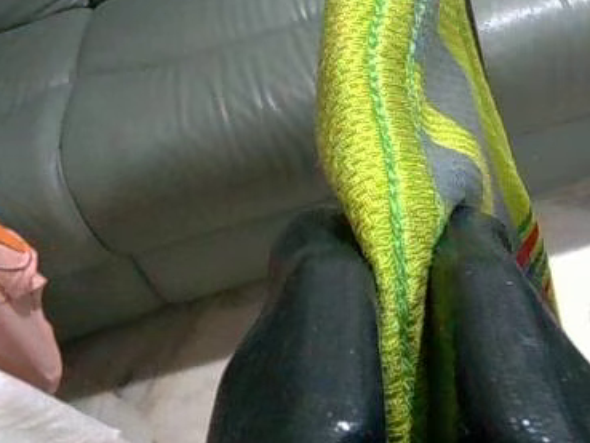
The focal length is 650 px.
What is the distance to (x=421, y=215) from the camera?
0.079 meters

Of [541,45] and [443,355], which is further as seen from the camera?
[541,45]

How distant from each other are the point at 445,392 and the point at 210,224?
84.4 centimetres

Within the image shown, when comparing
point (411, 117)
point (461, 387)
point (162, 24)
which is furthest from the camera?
point (162, 24)

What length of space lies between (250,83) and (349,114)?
0.788 metres

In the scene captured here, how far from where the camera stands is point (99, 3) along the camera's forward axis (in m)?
1.196

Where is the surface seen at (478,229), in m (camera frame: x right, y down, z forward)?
(0.024, 0.001, 0.082)

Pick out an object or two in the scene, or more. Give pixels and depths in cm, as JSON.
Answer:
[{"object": "green fabric", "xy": [376, 104], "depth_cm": 8.8}]

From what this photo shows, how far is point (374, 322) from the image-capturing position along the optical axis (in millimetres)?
68

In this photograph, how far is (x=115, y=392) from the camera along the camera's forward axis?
1075mm

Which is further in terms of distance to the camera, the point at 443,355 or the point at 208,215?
the point at 208,215

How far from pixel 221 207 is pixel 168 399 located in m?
0.357

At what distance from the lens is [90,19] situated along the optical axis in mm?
1138

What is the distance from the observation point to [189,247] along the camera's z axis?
3.070ft

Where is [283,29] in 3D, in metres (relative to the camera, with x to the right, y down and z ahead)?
(-0.016, -0.275, 0.926)

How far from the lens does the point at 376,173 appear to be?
8.1 centimetres

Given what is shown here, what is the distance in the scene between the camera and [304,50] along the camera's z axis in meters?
0.867

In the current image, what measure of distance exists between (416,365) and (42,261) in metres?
0.884
